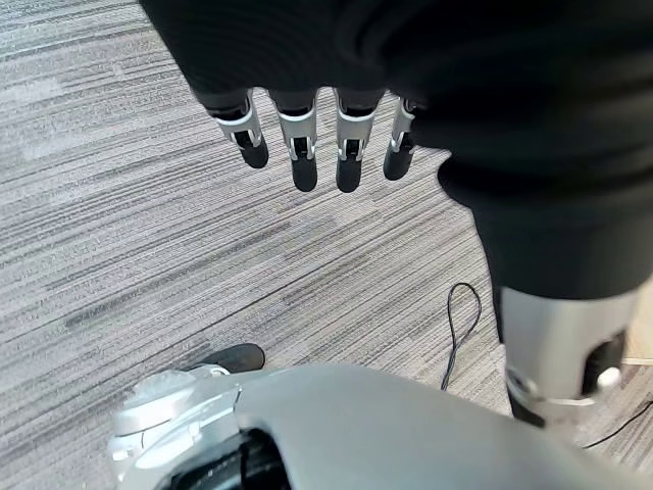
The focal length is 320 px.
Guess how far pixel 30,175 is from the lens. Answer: 0.497 metres
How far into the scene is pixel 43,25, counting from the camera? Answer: 0.550 metres
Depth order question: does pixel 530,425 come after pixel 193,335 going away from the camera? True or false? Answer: false
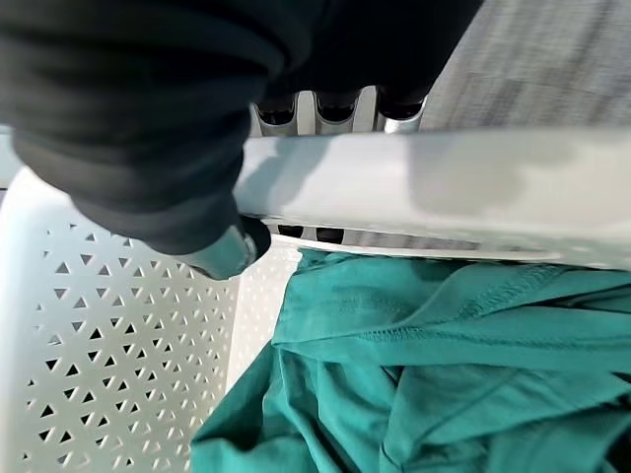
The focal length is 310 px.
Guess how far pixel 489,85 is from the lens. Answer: 0.641 metres
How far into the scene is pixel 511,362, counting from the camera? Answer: 0.117 metres
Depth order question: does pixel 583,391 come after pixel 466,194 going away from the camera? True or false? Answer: true
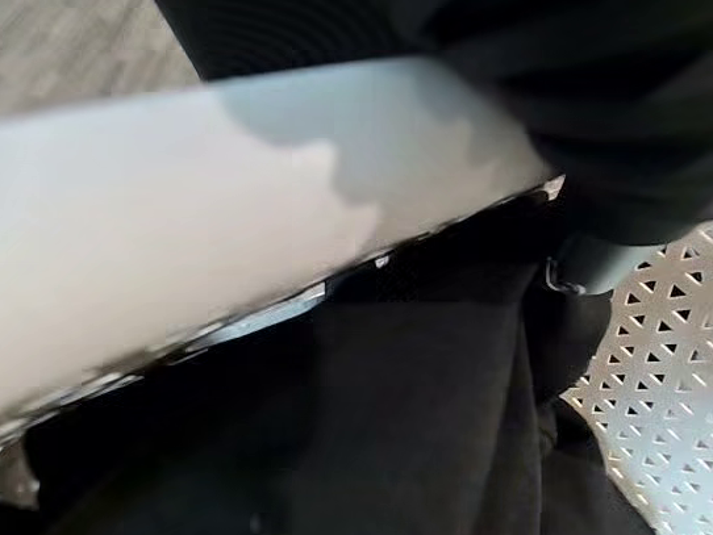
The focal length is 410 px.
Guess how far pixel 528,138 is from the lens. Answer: 0.066 metres
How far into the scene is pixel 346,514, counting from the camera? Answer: 0.072 metres
